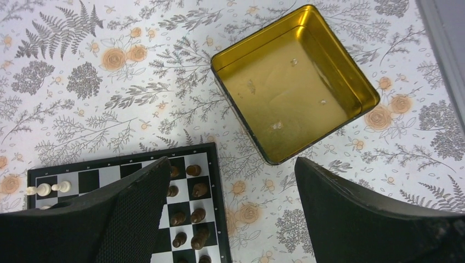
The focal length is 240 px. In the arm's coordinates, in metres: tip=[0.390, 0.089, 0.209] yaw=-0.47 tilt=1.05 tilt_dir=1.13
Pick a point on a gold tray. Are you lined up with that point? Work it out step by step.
Gold tray: pixel (298, 89)
Where the gripper would land if lowered vertically: (242, 170)
Gap right in the image ≈ 0.086 m
Gap up in the image ≈ 0.124 m
Image right, in the arm's axes = (cos(yaw), sin(yaw)) = (cos(-0.47), sin(-0.47)) = (0.892, -0.453)
Image up, in the arm's axes = (-sin(yaw), cos(yaw)) = (0.453, 0.892)
Move = gap right · image right + gap up · image up = 0.086 · (0.892, -0.453) + 0.124 · (0.453, 0.892) = (0.133, 0.072) m
New position = tip + move = (0.390, 0.089) + (0.133, 0.072) = (0.523, 0.161) m
Distance to move = √(0.133² + 0.072²) = 0.151 m
Lined up (within 0.02 m)? 0.151 ≥ 0.02, so no
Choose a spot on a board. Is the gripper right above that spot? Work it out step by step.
Board: pixel (91, 175)
Where the gripper would land if lowered vertically: (242, 170)
Gap right in the image ≈ -0.219 m
Gap up in the image ≈ -0.006 m
Image right, in the arm's axes = (cos(yaw), sin(yaw)) = (cos(-0.47), sin(-0.47)) = (0.892, -0.453)
Image up, in the arm's axes = (-sin(yaw), cos(yaw)) = (0.453, 0.892)
Move = gap right · image right + gap up · image up = -0.219 · (0.892, -0.453) + (-0.006) · (0.453, 0.892) = (-0.198, 0.094) m
New position = tip + move = (0.390, 0.089) + (-0.198, 0.094) = (0.192, 0.183) m
Distance to move = √((-0.198)² + 0.094²) = 0.219 m
Lined up (within 0.02 m)? 0.219 ≥ 0.02, so no
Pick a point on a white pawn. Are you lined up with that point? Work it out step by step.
White pawn: pixel (62, 186)
Where the gripper would land if lowered vertically: (242, 170)
Gap right in the image ≈ -0.257 m
Gap up in the image ≈ -0.023 m
Image right, in the arm's axes = (cos(yaw), sin(yaw)) = (cos(-0.47), sin(-0.47)) = (0.892, -0.453)
Image up, in the arm's axes = (-sin(yaw), cos(yaw)) = (0.453, 0.892)
Move = gap right · image right + gap up · image up = -0.257 · (0.892, -0.453) + (-0.023) · (0.453, 0.892) = (-0.240, 0.096) m
New position = tip + move = (0.390, 0.089) + (-0.240, 0.096) = (0.150, 0.185) m
Distance to move = √((-0.240)² + 0.096²) = 0.258 m
Lined up (within 0.02 m)? 0.258 ≥ 0.02, so no
